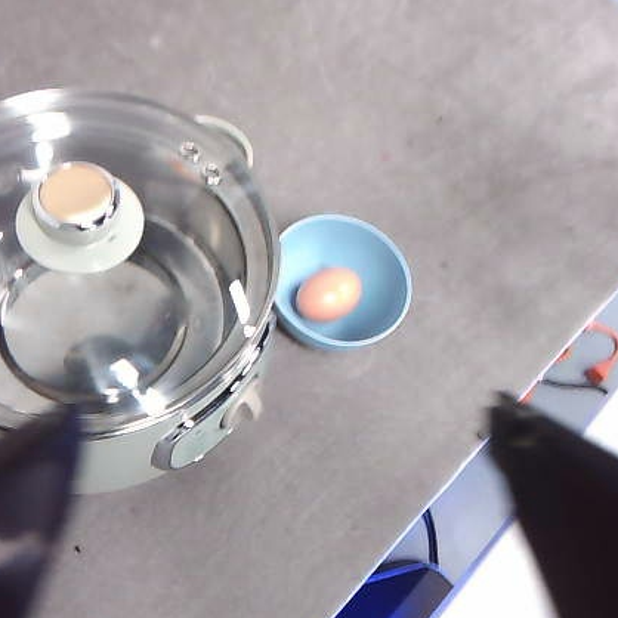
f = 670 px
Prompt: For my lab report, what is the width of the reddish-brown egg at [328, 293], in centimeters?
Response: 5.3 centimeters

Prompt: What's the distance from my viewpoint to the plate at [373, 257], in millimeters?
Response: 564 millimeters

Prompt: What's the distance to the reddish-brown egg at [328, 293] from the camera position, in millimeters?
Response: 539 millimeters

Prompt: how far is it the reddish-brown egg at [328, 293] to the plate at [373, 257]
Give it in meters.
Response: 0.055 meters

